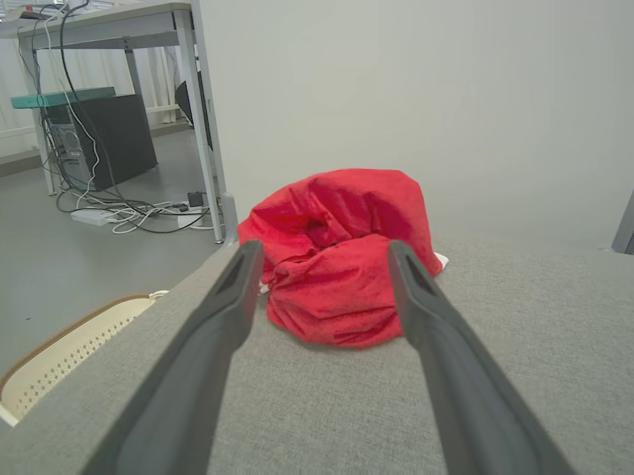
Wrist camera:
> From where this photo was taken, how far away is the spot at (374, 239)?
28.4 centimetres.
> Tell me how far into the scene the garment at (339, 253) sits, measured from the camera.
25.5 centimetres.
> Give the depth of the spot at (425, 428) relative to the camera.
20.5 centimetres.
